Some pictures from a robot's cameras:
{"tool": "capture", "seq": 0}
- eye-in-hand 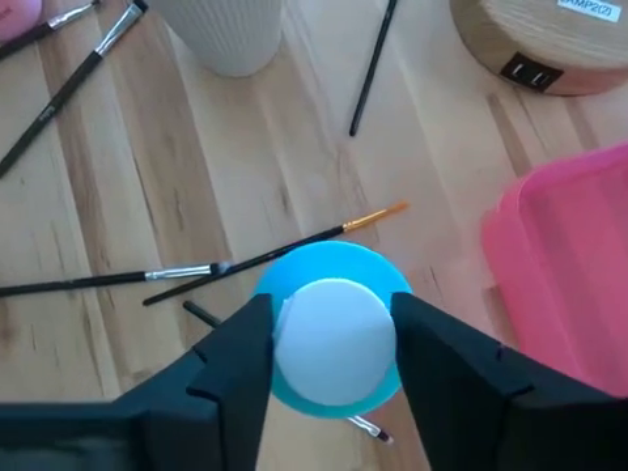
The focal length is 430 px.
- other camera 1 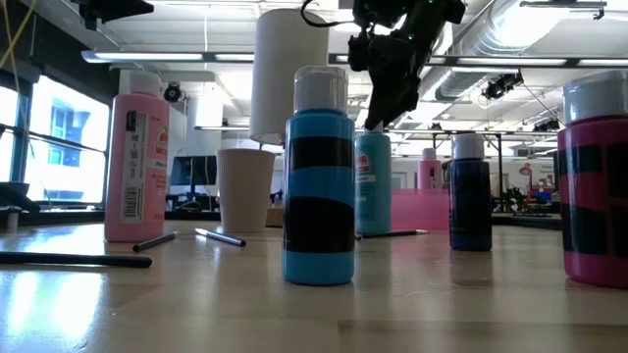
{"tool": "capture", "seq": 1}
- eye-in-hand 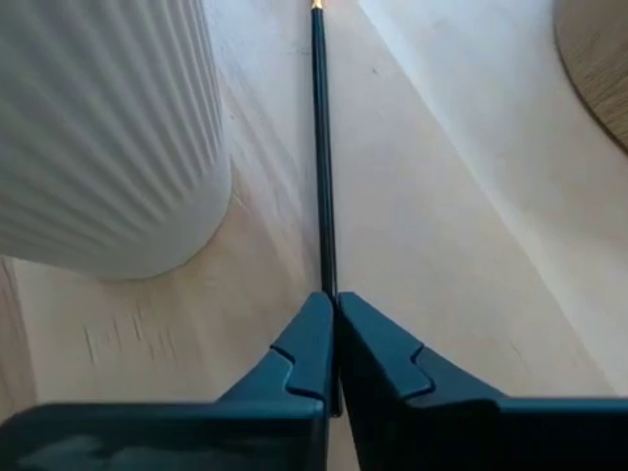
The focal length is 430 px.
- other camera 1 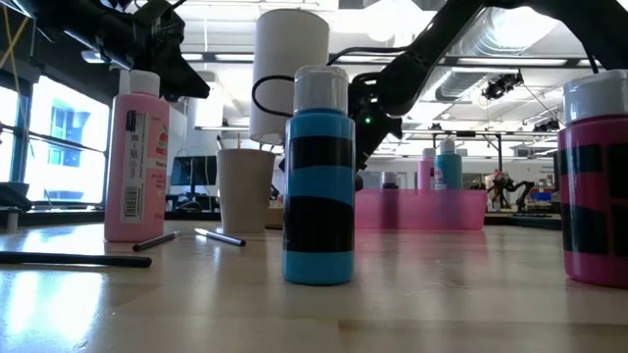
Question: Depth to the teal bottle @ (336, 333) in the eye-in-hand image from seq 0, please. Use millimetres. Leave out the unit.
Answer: 92

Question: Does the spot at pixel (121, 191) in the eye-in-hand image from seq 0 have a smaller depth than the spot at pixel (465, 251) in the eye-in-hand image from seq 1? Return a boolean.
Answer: False

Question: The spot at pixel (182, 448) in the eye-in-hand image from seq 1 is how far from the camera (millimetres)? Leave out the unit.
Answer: 35

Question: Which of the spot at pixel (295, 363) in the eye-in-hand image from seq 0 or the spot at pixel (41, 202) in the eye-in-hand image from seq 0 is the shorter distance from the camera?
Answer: spot at pixel (295, 363) in the eye-in-hand image from seq 0

